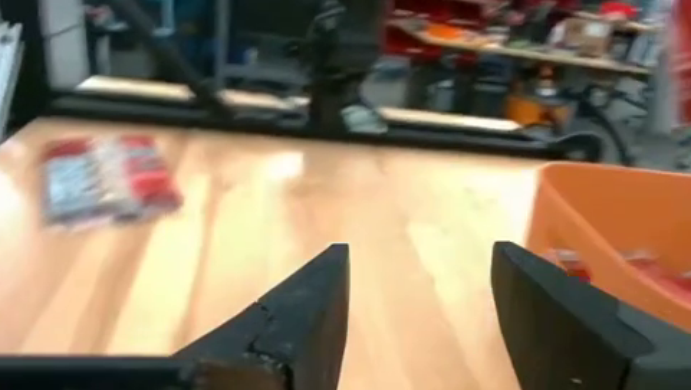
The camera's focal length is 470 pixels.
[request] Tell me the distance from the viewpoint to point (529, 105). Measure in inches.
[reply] It's roughly 112.0 inches from the lens.
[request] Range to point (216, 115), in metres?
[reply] It's 0.607 metres away.
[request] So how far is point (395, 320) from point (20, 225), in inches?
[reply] They're about 12.1 inches apart.
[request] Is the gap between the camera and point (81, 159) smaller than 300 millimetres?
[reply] no
